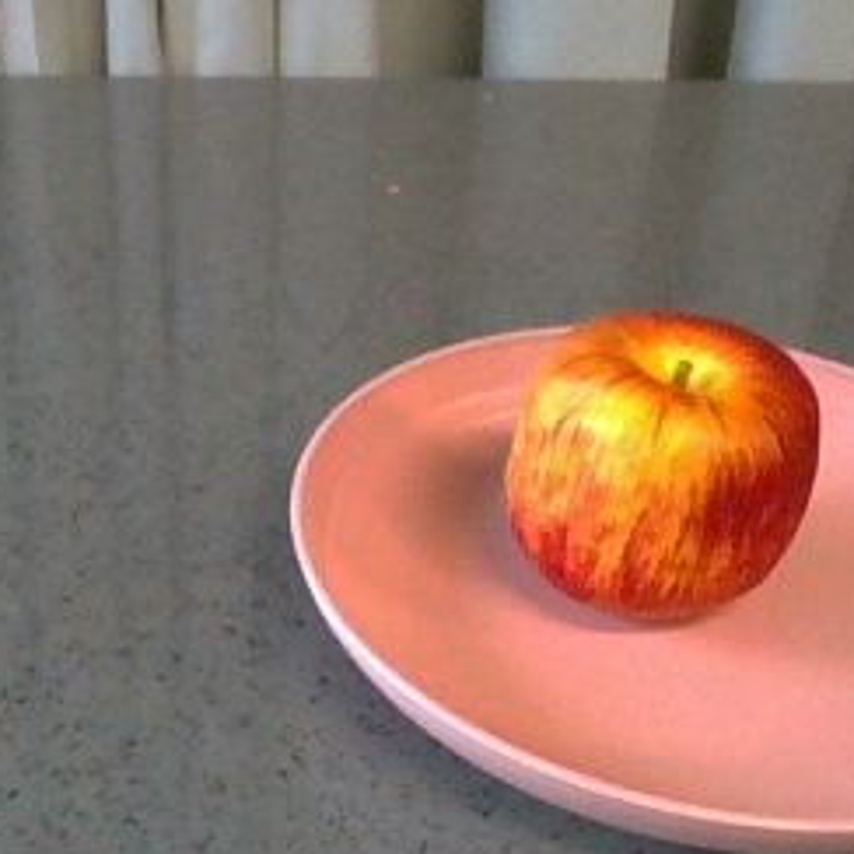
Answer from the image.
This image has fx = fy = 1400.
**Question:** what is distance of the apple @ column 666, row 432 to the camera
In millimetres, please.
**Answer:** 302 millimetres

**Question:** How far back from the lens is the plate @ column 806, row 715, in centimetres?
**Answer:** 31 centimetres

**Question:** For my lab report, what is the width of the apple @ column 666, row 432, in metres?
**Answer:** 0.07 metres

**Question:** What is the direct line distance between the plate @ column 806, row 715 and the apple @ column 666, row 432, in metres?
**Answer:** 0.07 metres

